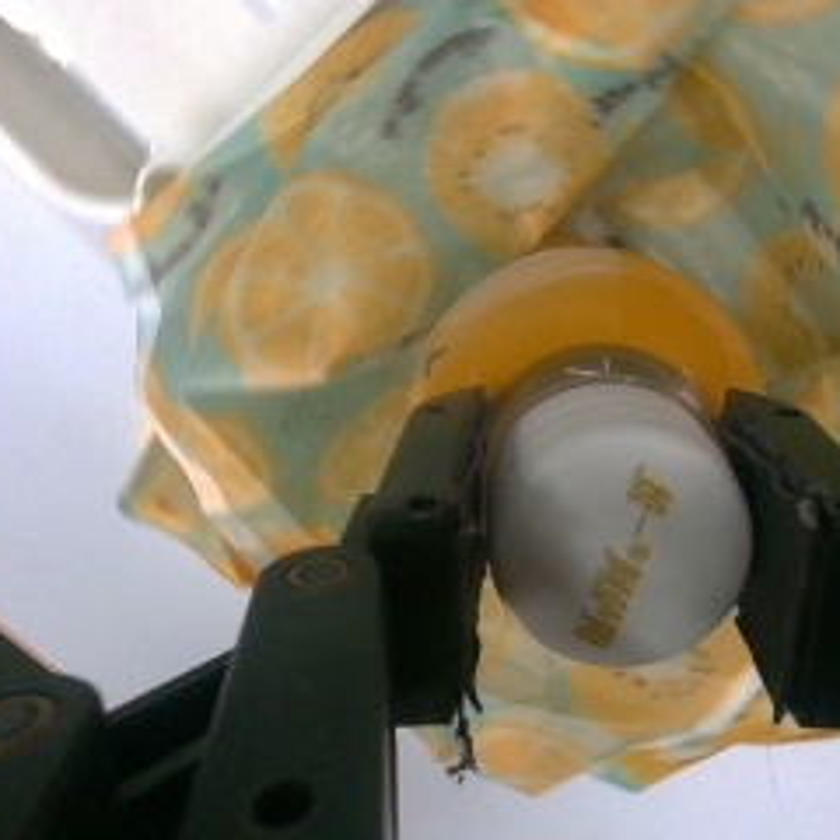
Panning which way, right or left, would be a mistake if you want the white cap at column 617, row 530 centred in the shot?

Left.

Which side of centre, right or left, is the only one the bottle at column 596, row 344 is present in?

Right.

